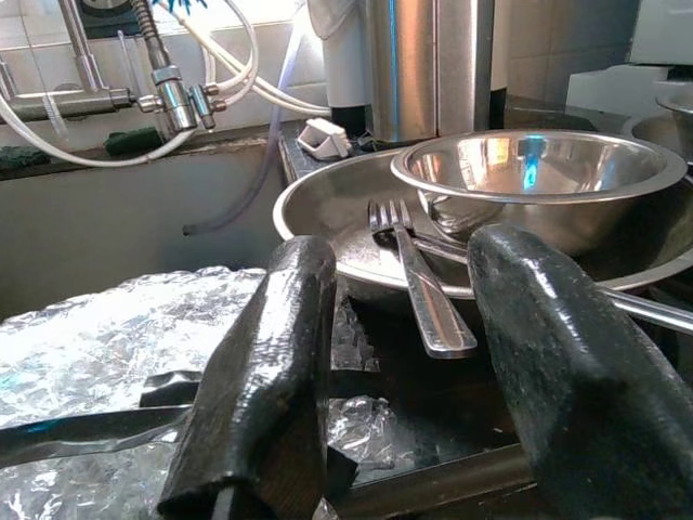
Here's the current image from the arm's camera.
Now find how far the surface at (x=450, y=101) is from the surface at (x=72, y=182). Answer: Approximately 43.9 cm
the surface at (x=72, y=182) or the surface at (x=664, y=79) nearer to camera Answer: The surface at (x=664, y=79)
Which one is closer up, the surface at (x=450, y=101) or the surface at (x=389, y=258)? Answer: The surface at (x=389, y=258)
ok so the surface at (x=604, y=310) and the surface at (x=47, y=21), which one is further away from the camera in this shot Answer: The surface at (x=47, y=21)
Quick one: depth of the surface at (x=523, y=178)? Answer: Approximately 22.1 cm
